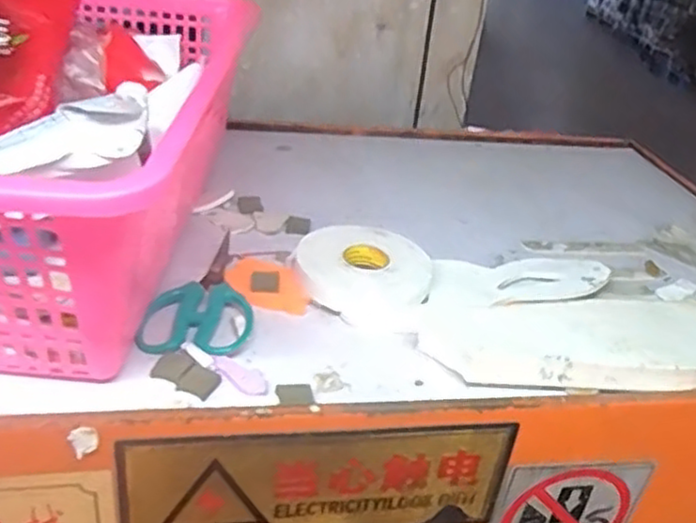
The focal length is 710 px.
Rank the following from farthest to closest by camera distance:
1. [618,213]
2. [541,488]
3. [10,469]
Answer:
[618,213] → [541,488] → [10,469]

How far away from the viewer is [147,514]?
1.622 feet

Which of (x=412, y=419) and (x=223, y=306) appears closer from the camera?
(x=412, y=419)

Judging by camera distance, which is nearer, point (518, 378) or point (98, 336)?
point (98, 336)

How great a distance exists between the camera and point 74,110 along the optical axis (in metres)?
0.560

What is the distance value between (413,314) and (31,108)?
0.348 metres

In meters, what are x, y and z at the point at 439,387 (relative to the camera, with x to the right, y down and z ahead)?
(0.069, 0.095, 0.536)

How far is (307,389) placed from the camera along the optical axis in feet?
1.664

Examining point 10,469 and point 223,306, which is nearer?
point 10,469

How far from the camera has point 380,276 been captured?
61.8cm

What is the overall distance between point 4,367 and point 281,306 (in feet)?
0.704

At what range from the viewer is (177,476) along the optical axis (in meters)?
0.484

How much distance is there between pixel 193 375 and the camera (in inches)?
19.84

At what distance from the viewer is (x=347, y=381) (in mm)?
527

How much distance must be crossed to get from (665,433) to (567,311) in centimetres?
11.9

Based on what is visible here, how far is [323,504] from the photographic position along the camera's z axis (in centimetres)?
52.0

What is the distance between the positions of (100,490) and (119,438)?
4.8 cm

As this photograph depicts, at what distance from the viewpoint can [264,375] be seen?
519 millimetres

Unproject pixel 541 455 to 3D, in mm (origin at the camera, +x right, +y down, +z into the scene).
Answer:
(146, 147, 536)

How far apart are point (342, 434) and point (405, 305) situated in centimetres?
14.6

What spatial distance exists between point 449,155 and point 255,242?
0.356 meters

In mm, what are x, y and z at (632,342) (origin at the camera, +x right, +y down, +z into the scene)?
(220, 62, 547)

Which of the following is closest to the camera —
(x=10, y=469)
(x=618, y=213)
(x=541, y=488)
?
(x=10, y=469)
